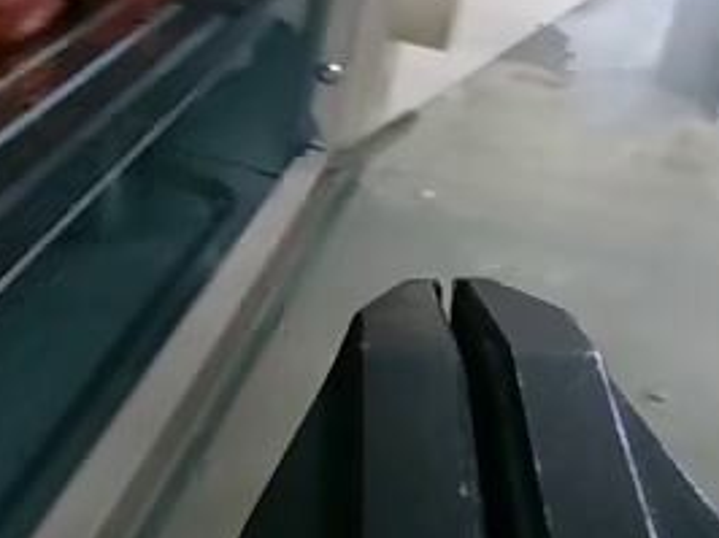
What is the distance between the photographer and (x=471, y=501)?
0.219 ft

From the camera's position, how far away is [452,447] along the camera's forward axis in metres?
0.07

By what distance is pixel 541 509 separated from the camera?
0.06 m

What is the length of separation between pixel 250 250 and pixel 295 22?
3.12 inches

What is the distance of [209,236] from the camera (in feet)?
1.06

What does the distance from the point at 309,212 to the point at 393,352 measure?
0.856ft

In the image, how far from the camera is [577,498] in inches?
2.54

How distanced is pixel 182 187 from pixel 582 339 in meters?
0.28

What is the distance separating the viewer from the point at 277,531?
0.226 ft

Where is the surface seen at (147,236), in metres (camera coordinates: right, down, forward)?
(-0.063, -0.010, 0.321)

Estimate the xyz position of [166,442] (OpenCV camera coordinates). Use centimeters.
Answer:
(-4.2, 3.7, 23.2)

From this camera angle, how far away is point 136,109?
28.8 centimetres

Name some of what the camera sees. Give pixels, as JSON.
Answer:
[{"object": "lowered door", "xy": [668, 298]}]

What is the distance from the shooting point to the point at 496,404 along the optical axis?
73mm
